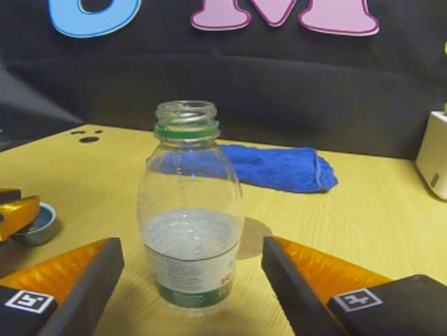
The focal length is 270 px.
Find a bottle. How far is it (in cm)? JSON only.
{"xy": [191, 205], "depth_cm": 15.1}
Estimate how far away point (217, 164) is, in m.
0.153
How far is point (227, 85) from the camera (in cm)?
58.6
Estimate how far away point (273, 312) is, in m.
0.207
